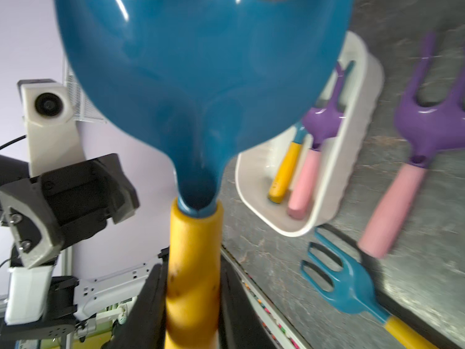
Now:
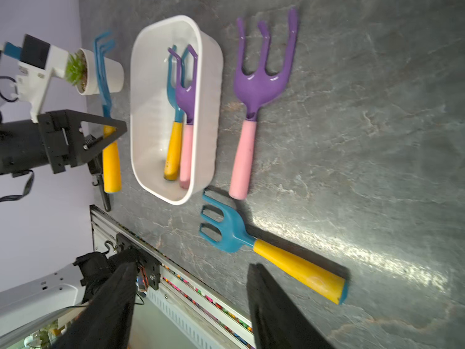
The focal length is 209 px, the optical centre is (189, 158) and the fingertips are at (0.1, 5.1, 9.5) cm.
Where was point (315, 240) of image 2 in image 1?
out of view
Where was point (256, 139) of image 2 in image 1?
[420, 190]
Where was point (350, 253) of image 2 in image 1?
out of view
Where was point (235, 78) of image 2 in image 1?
[398, 107]
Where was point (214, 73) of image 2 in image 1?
[368, 98]
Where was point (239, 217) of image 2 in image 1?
[366, 276]
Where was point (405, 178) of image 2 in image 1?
out of view
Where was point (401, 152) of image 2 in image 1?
out of view
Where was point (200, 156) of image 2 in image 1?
[329, 192]
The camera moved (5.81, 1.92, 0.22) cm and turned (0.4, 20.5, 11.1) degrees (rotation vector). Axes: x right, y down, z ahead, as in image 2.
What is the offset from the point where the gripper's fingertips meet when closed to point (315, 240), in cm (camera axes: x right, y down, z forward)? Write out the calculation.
In image 1: out of view, so can't triangulate
Depth: about 24.7 cm
Right of the camera: about 14.9 cm
Down from the camera: about 9.1 cm
Offset = (right, down, depth) - fingertips = (14.9, 9.1, 24.7) - (0.1, 5.1, 9.5) = (14.8, 4.0, 15.2) cm
Between the fingers? no
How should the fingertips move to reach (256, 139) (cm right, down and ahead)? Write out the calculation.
In image 1: (420, 190)
Lens distortion: small
Corrected for the turn = (420, 190) rotated by (-0.4, -20.5, -11.1) degrees = (299, 156)
Disparity in x = 299 - 256 = 43 px
Pixels from centre = 299 - 189 = 110 px
Depth = (focal length * move right - pixels from centre * move ahead) / disparity = (209 * 5.81 - 110 * 0.22) / 43 = (1214.29 - 24.2) / 43 = 1190.09 / 43 = 27.7 cm
Right of the camera = (x - centre x) * depth / focal length = (256 - 189) * 27.7 / 209 = 8.9 cm
Down from the camera = (y - centre y) * depth / focal length = (139 - 158) * 27.7 / 209 = -2.5 cm
Offset = (right, down, depth) - fingertips = (8.9, -2.5, 27.7) - (0.1, 5.1, 9.5) = (8.8, -7.6, 18.2) cm
Between the fingers? no
